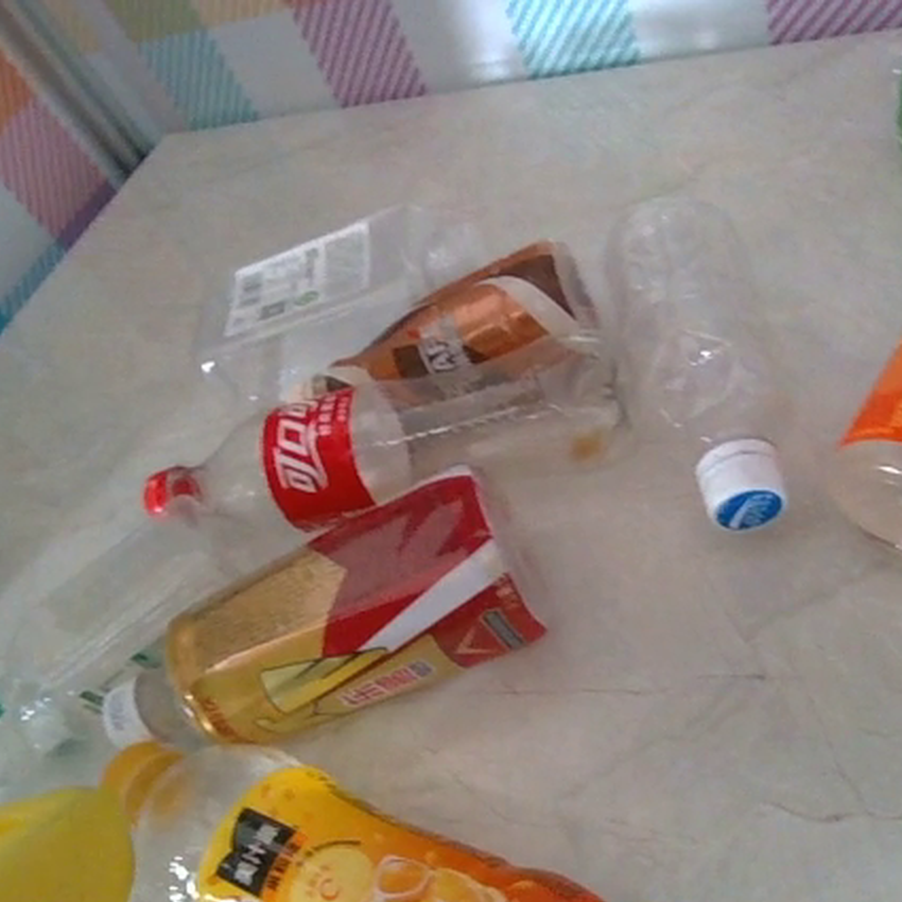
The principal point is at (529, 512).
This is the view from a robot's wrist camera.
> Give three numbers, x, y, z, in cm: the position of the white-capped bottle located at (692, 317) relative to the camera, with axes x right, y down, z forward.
(6.6, -7.8, 33.4)
